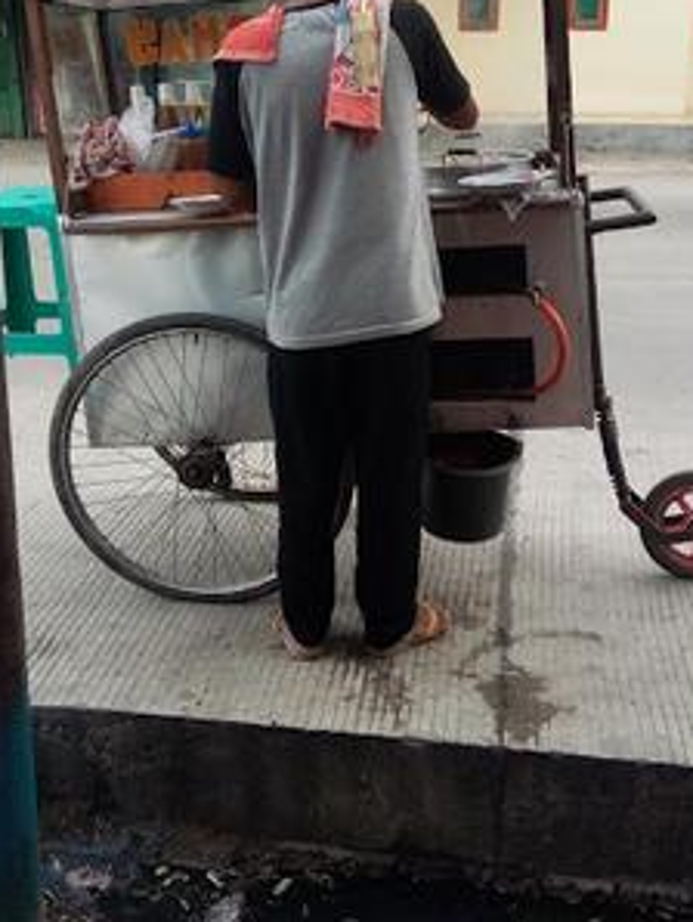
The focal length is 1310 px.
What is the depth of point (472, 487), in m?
3.268
